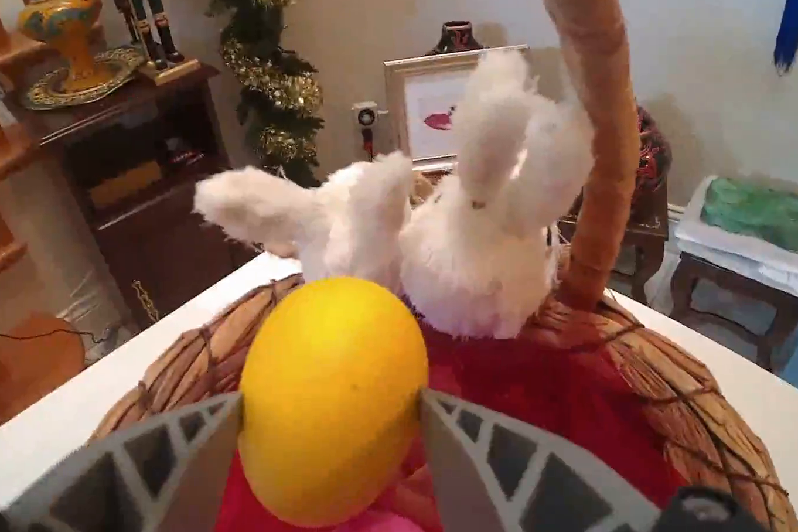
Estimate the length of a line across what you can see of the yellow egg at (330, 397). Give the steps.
Actual span ~ 5.5 cm
Edge pixels: (306, 527), (353, 277)
Apparent span = sqrt((353 - 306)**2 + (527 - 277)**2) = 254 px
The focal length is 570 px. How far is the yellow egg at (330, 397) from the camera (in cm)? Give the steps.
Depth = focal length * actual span / apparent span = 570 * 5.5 / 254 = 12.3 cm
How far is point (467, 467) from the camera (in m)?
0.09
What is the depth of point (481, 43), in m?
1.34
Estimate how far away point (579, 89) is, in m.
0.12
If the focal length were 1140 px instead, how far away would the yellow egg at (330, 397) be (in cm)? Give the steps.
Depth = focal length * actual span / apparent span = 1140 * 5.5 / 254 = 24.7 cm
